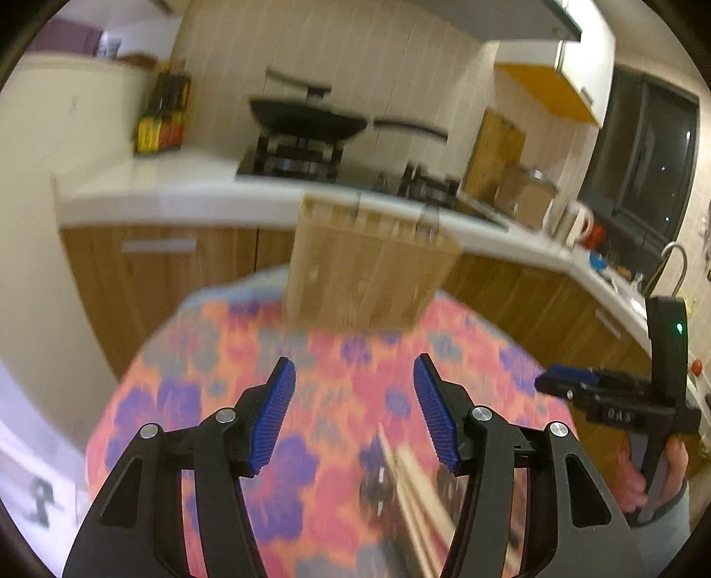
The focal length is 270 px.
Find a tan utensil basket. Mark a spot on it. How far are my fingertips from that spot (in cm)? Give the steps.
Where the fingertips would meet: pixel (355, 366), depth: about 13.1 cm
Tan utensil basket: pixel (364, 270), depth: about 28.5 cm
Forward = object depth - fingertip depth = 28.5 - 13.1 = 15.4 cm
Right of the fingertips: about 0.9 cm
Down from the fingertips: about -6.1 cm
Straight-line distance = sqrt(forward^2 + right^2 + down^2) = sqrt(15.4^2 + 0.9^2 + (-6.1)^2) = 16.6 cm
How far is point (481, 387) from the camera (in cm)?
32.3
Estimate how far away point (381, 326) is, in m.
0.348
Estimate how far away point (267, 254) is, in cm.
44.6
